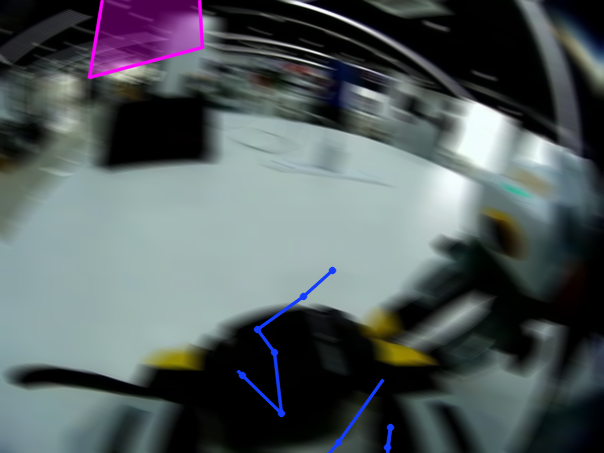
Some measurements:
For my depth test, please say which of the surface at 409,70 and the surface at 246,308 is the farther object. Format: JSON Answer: {"value": "surface at 409,70"}
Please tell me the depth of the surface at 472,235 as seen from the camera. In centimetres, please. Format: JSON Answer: {"value_cm": 13.4}
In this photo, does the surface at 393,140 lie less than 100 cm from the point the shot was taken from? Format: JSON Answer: {"value": false}
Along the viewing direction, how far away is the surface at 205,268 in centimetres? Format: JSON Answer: {"value_cm": 19.4}
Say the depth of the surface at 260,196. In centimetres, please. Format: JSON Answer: {"value_cm": 32.3}
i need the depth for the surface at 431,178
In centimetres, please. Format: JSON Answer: {"value_cm": 80.7}
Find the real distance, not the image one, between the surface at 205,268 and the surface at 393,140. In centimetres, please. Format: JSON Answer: {"value_cm": 196.9}
